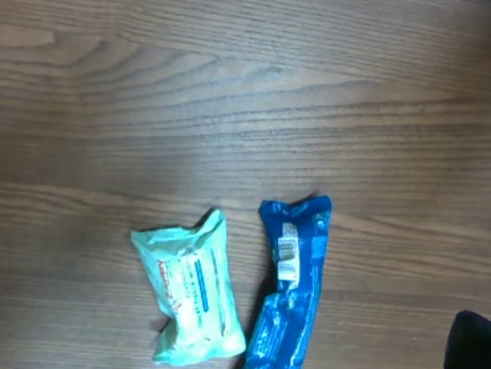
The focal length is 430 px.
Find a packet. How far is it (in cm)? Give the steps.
Pixel: (181, 252)
Opposite edges: (178, 228), (202, 359)
Apparent span = sqrt((202 - 178)**2 + (359 - 228)**2) = 133 px
Real span ~ 11.2 cm
Distance from the camera = focal length * real span / apparent span = 430 * 11.2 / 133 = 36.2 cm
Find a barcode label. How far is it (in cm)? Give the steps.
Pixel: (288, 241)
Opposite edges: (288, 236), (288, 280)
Apparent span = 280 - 236 = 44 px
Real span ~ 3.6 cm
Distance from the camera = focal length * real span / apparent span = 430 * 3.6 / 44 = 35.2 cm
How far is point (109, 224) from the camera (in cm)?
36.6
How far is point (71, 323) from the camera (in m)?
0.37
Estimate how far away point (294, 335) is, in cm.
36.6
